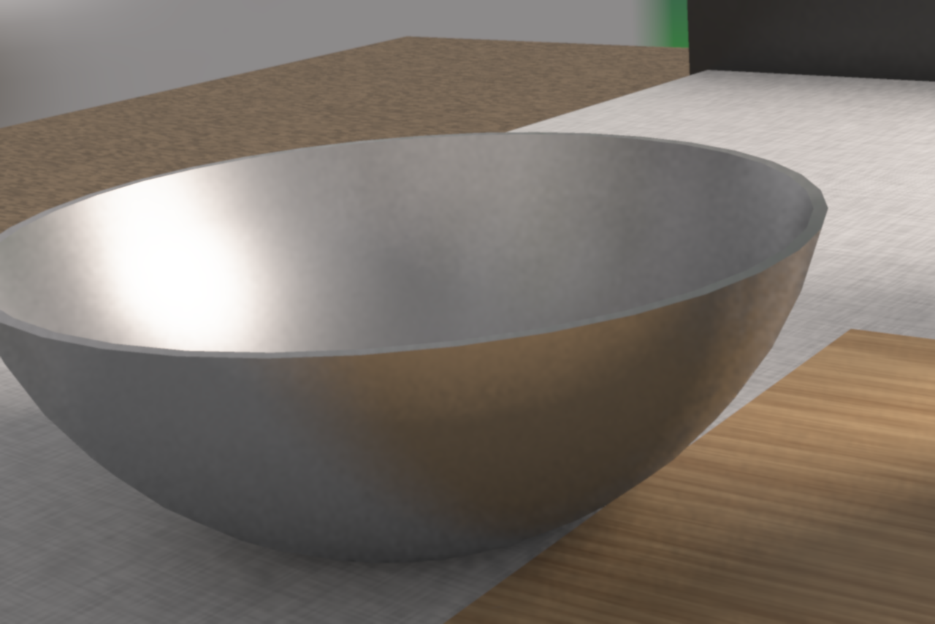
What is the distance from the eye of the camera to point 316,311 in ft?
1.417

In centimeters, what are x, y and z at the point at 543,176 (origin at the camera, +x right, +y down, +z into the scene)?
(2.0, -3.6, 43.6)

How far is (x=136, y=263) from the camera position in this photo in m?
0.410

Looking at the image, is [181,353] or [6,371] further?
[6,371]

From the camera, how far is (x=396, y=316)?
434 mm

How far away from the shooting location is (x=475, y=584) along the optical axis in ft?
1.077

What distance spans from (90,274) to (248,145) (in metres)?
4.170

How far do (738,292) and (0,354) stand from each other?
14.4 cm

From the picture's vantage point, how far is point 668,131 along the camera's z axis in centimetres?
74.6

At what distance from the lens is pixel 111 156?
451.8cm

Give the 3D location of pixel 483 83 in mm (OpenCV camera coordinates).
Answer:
(50, -728, 5212)

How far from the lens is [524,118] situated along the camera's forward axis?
4587mm

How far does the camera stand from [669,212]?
1.353ft

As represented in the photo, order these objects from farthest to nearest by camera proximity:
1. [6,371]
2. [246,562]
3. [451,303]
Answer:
1. [6,371]
2. [451,303]
3. [246,562]

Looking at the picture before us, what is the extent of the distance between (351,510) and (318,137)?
429.8 centimetres

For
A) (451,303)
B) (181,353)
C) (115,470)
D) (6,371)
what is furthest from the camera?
(6,371)

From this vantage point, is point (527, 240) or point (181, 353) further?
point (527, 240)

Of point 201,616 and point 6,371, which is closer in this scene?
point 201,616

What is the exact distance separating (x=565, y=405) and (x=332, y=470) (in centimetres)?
4.3

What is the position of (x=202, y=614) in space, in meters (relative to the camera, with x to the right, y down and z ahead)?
(-0.053, 0.060, 0.325)

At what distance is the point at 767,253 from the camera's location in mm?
372

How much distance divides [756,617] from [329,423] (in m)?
0.090

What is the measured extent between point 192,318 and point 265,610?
0.111 metres
